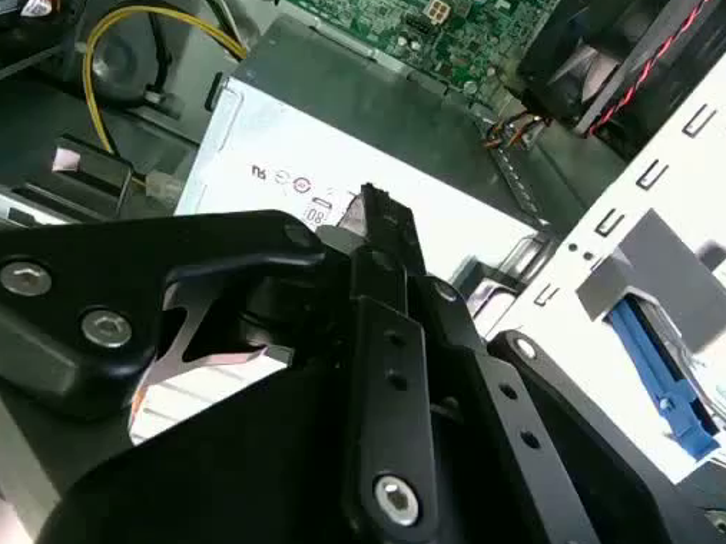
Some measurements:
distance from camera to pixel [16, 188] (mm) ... 218
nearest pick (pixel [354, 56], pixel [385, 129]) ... pixel [385, 129]
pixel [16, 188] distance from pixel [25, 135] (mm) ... 67
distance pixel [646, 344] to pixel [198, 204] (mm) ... 284
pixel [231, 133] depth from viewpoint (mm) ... 207
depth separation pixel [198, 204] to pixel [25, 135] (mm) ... 47
